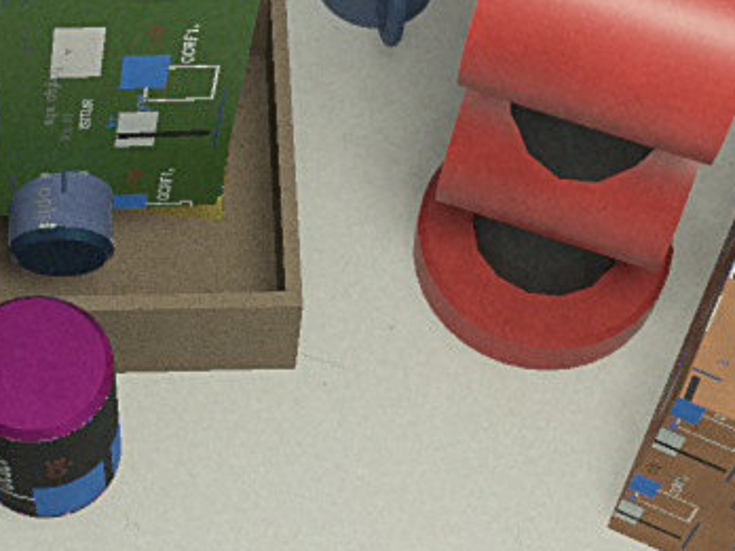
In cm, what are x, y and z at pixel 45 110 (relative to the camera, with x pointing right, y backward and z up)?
(-15.3, -94.8, 7.8)

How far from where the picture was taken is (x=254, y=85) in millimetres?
1119

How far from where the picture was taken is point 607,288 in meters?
1.043

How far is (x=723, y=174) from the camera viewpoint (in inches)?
44.12

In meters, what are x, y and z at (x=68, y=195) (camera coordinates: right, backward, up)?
(-0.147, -0.986, 0.040)

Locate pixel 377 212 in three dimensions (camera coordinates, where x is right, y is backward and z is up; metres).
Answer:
(0.005, -1.092, 0.034)

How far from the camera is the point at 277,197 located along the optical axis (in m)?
1.035

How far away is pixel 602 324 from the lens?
3.389 feet

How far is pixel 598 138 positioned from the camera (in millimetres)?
878

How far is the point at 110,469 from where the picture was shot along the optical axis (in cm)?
99.1

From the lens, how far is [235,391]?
1.038 metres

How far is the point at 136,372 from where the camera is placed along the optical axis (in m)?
1.038
